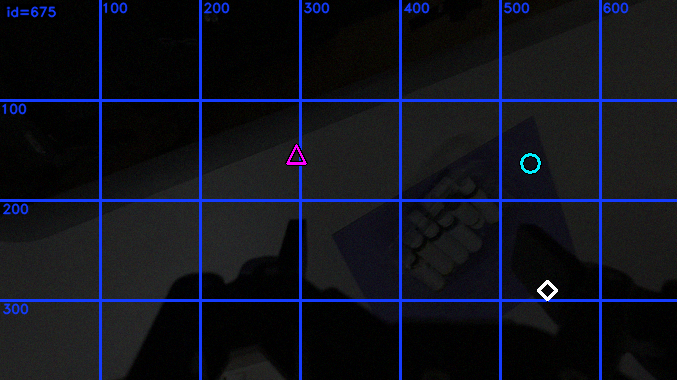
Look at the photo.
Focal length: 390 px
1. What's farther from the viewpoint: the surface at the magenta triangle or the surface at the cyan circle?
Seen from the camera, of the surface at the magenta triangle and the surface at the cyan circle the further one is the surface at the cyan circle.
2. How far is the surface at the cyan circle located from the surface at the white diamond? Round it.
Taking depth into account, the surface at the cyan circle and the surface at the white diamond are 19in apart.
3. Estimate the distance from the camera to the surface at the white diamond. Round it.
The z-distance from the camera to the surface at the white diamond is 5in.
